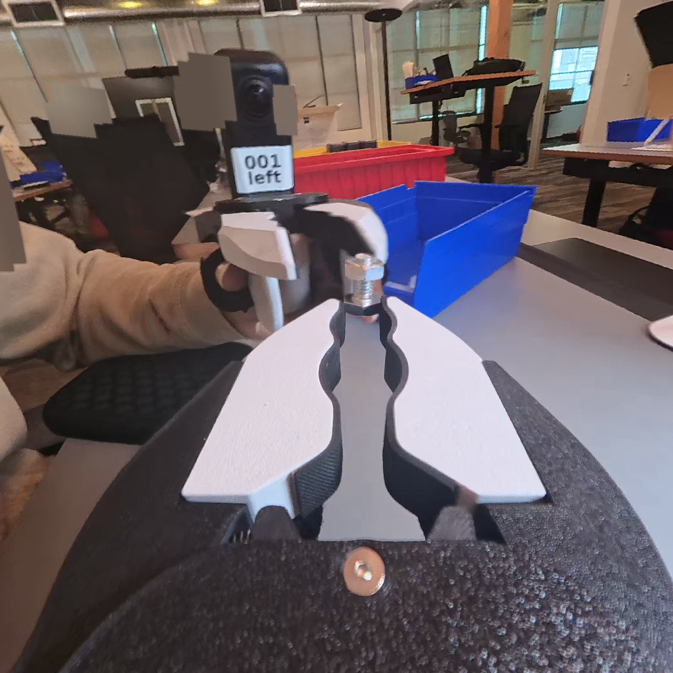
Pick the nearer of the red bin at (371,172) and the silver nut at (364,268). silver nut
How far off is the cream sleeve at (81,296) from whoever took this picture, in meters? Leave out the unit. 0.365
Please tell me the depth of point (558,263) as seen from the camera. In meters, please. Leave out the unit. 0.483
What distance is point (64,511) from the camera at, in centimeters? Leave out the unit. 25.5
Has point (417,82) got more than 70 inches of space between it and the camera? Yes
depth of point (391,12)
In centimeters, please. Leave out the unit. 357.3
